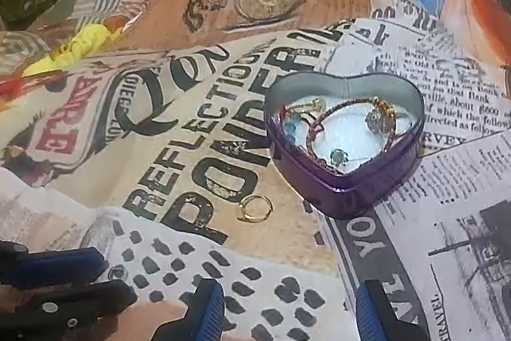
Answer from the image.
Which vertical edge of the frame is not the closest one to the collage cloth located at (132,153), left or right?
Right
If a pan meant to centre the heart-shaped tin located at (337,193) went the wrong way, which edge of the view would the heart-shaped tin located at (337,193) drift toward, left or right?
Right
